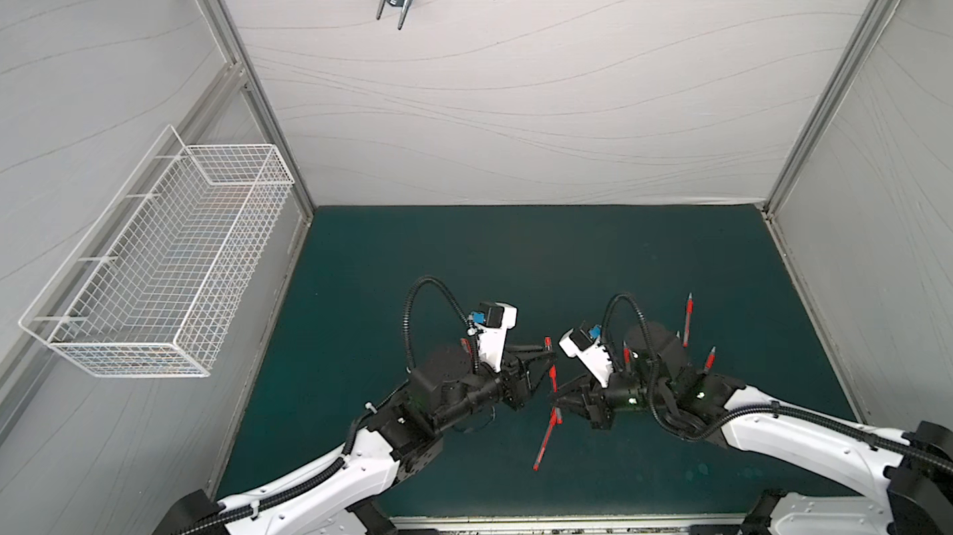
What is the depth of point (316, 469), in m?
0.511
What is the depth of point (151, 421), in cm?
72.8
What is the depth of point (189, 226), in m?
0.769
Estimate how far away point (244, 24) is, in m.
0.911
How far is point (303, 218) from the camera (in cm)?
124.9
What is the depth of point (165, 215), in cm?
73.1
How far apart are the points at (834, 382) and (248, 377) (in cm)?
117.3
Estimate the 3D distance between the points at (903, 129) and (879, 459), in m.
0.667
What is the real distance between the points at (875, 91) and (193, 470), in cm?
140.6
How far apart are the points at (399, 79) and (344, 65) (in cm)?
10.6
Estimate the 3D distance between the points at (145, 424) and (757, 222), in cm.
131.3
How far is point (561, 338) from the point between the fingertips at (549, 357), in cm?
4.5
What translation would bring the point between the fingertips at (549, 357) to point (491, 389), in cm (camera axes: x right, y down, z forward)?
-8.3, 2.6, -8.2
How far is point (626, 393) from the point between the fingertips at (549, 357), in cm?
12.9
